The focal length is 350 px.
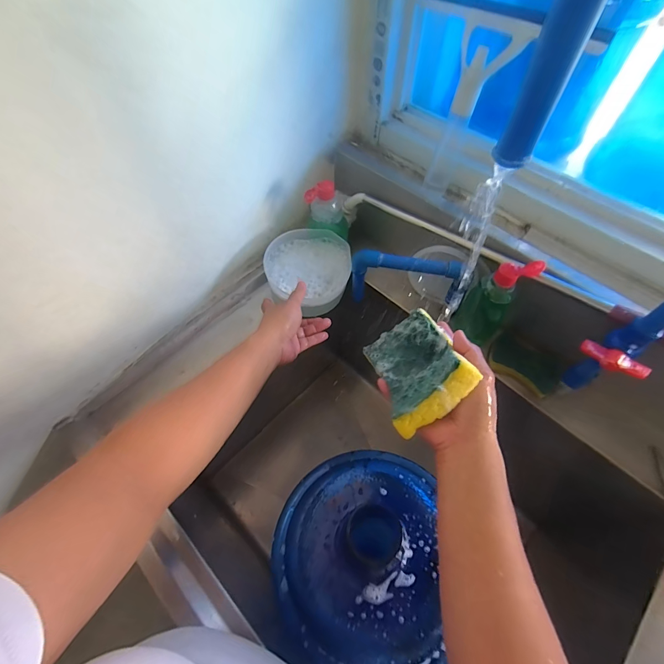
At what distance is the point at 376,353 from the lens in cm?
44.4

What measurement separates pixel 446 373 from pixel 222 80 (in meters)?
0.43

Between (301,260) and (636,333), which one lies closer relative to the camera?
(636,333)

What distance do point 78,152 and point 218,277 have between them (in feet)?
0.90

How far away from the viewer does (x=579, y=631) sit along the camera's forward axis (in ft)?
1.96

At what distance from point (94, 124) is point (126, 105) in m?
0.04

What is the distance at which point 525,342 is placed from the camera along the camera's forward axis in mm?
581

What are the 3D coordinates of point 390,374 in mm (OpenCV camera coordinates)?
(71, 51, 422)

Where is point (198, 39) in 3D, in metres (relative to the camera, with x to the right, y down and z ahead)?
(-0.142, -0.311, 0.372)

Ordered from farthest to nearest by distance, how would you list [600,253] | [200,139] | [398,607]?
[600,253], [200,139], [398,607]

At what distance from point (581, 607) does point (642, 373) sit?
49.5 centimetres

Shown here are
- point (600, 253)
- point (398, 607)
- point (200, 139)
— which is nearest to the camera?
point (398, 607)

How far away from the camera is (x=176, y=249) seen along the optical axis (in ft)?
1.65

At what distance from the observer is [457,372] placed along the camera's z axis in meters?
0.33

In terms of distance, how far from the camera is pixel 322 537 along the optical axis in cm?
42.5

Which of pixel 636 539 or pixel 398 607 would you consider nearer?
pixel 398 607

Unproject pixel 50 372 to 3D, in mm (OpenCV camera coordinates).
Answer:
(-367, 52, 457)

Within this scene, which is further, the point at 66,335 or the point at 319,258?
the point at 319,258

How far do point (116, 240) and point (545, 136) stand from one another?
690 millimetres

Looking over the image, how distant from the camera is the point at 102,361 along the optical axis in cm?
50.9

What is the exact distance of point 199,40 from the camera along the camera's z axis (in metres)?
0.37

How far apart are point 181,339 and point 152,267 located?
143 millimetres

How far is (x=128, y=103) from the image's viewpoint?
1.157ft
